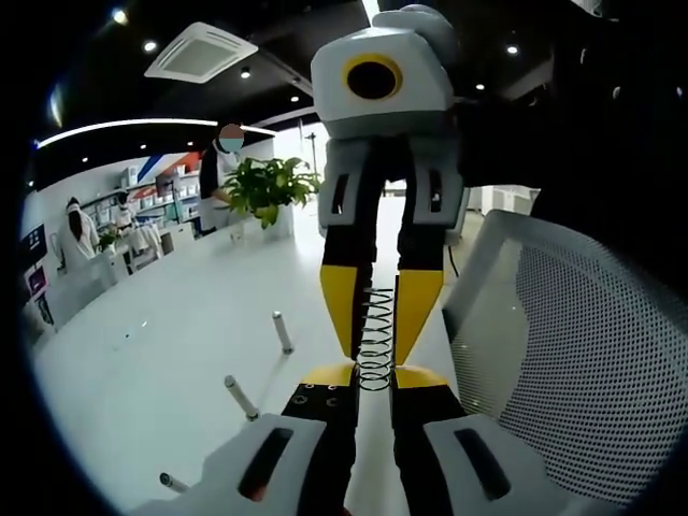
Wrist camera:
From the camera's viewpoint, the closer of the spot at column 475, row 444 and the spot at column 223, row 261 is the spot at column 475, row 444.
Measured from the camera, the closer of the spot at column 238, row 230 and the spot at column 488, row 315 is the spot at column 488, row 315.
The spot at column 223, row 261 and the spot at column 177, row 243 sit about 2.401 metres from each other.
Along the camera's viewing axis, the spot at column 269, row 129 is 3.999 metres out.
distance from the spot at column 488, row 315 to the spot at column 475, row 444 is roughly 0.225 metres
